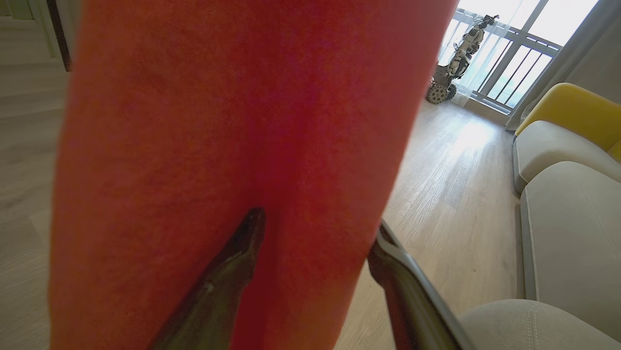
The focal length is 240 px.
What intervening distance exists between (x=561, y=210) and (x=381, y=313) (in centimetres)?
86.2

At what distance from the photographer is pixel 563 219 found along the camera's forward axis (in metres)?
0.84

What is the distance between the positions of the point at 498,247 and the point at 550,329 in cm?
83.2

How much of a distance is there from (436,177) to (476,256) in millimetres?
545

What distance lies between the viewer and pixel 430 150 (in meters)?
1.68

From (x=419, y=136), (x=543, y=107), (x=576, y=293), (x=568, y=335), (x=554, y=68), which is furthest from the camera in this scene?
(x=554, y=68)

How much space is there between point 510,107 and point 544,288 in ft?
10.96

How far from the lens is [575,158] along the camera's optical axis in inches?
49.63

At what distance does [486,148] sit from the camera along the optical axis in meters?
2.10

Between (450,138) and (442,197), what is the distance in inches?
41.27

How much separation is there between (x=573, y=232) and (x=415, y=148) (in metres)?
0.96

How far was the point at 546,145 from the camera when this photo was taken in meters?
1.49

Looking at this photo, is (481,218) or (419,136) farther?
(419,136)

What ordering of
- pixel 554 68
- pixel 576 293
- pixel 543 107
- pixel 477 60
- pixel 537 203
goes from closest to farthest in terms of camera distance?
pixel 576 293 < pixel 537 203 < pixel 543 107 < pixel 554 68 < pixel 477 60

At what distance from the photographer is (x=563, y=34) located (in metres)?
2.64

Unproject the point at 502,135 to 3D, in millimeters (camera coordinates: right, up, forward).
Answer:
(2140, 422, 2613)

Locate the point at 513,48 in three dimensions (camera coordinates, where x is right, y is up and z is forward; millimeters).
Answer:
(2608, 1591, 2976)

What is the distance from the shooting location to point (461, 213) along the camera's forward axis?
1.15 metres

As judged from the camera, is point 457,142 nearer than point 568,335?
No

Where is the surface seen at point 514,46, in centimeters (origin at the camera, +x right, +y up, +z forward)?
(260.9, 161.2, 296.8)

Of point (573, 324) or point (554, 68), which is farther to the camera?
point (554, 68)

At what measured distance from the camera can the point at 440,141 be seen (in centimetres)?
189.7

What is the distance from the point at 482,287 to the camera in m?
0.81
